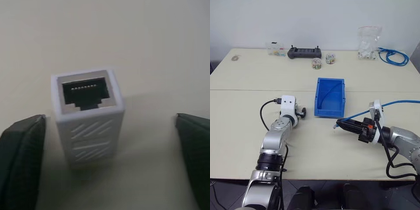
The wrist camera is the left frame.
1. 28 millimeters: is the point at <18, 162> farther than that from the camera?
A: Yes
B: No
A
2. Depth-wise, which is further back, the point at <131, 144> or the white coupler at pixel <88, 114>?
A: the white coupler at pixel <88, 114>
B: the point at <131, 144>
B
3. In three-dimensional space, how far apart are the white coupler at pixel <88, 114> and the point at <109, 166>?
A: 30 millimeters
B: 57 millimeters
A
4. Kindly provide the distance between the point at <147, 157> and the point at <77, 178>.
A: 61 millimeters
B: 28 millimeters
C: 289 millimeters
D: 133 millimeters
B
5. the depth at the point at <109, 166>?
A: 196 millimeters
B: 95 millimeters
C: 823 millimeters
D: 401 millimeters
B
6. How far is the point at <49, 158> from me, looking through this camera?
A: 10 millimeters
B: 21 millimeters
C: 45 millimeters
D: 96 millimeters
D
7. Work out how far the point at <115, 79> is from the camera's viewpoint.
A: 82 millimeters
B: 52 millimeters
A
